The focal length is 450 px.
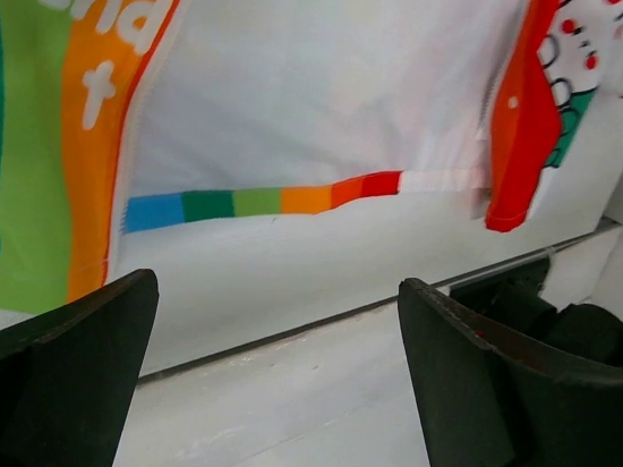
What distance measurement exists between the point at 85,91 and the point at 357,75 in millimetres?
158

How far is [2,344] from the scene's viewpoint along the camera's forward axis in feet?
0.27

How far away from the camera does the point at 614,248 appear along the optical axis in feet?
2.35

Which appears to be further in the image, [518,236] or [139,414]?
[518,236]

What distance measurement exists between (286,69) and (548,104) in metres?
0.22

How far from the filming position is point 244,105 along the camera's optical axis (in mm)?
257

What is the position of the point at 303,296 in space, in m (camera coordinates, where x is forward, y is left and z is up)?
(0.369, 0.007, -0.052)

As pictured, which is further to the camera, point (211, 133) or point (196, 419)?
point (196, 419)

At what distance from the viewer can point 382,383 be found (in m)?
0.51

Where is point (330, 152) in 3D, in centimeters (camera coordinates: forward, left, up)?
(30.8, -1.3, 5.6)

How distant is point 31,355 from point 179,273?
214 mm

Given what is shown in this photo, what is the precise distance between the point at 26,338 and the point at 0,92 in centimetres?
13.9

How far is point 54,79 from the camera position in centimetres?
18.8

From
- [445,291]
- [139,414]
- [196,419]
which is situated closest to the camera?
[139,414]

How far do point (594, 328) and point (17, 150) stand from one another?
508 mm

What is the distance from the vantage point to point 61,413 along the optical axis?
8.9 centimetres

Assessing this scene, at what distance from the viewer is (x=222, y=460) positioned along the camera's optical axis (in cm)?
40.8

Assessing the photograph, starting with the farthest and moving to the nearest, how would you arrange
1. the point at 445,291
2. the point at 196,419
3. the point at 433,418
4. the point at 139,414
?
the point at 445,291, the point at 196,419, the point at 139,414, the point at 433,418

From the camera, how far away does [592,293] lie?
75.5cm

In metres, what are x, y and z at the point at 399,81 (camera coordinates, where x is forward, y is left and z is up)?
(0.297, -0.058, 0.101)

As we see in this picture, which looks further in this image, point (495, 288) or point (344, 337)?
point (495, 288)

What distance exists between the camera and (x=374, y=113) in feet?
1.00

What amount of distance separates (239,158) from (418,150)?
160mm
